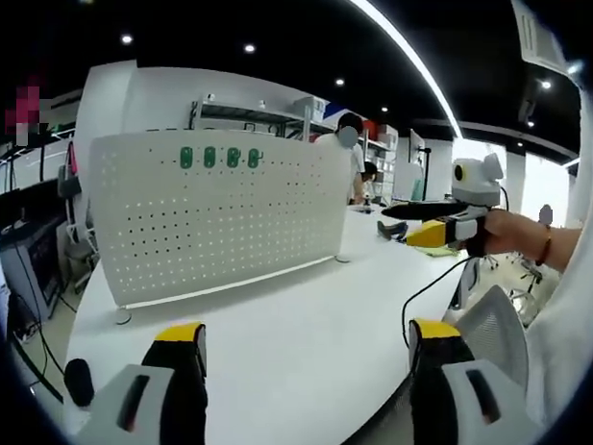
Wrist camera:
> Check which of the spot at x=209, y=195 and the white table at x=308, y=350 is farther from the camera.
the spot at x=209, y=195
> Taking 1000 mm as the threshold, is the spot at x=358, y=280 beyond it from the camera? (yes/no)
no
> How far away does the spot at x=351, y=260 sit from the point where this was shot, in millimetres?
around 690 mm
